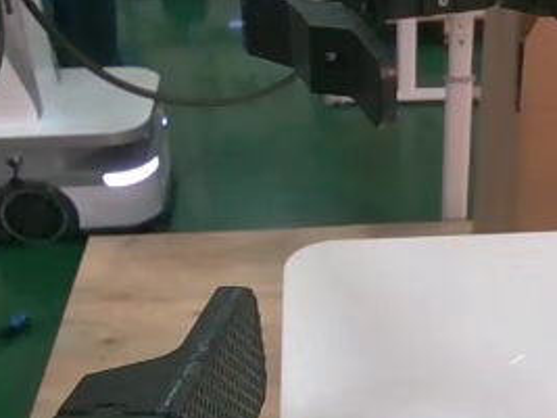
Does the gap between the lens and the surface at (338,272) exceed 1.3 meters? Answer: Nope.
How much larger is the depth of the surface at (205,1) than that of the surface at (430,258) in m? Answer: I'd say 2.47 meters.
Estimate, in the real 3D scene, the distance from the surface at (316,339) to the surface at (205,1). Measure in m. Answer: Close to 2.67 meters.
Depth of the surface at (32,203) from the viewer in m? Answer: I'd estimate 1.95 meters.
please estimate depth for the surface at (99,322)
Measure in m. Answer: The surface at (99,322) sits about 1.64 meters away.
please estimate depth for the surface at (51,124)
Measure in m. Answer: The depth is 1.93 meters.
